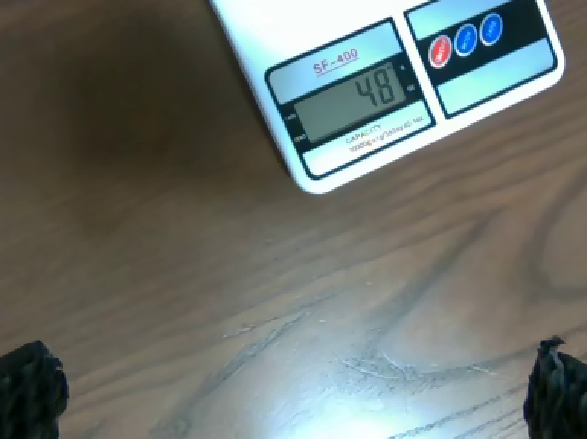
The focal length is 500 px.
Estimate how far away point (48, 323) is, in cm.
22.6
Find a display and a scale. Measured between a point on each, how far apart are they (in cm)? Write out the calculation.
Display: at (368, 92), depth ≈ 23.1 cm
Scale: at (389, 25), depth ≈ 23.2 cm
Gap across the image ≈ 3.3 cm
Depth gap = 23.2 − 23.1 = 0.1 cm
Total distance = √(gap across the image² + depth gap²) = √(3.3² + 0.1²) = 3.3 cm
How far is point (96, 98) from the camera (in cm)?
23.5
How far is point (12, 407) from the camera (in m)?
0.083
